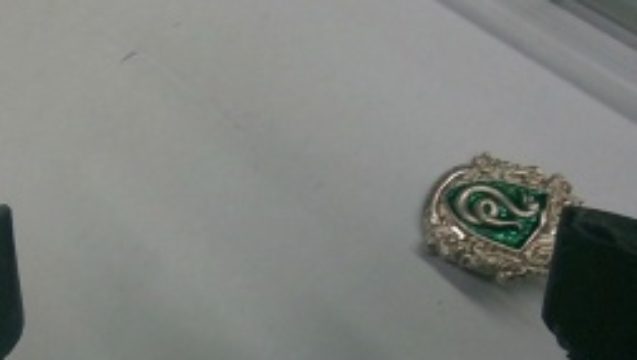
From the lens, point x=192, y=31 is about 173mm away.
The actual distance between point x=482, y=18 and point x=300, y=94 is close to 67mm.
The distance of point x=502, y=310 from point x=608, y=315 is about 61mm.
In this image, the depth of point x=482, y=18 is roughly 188mm.
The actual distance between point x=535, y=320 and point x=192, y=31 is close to 128mm.
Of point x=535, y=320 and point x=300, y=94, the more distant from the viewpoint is point x=300, y=94.
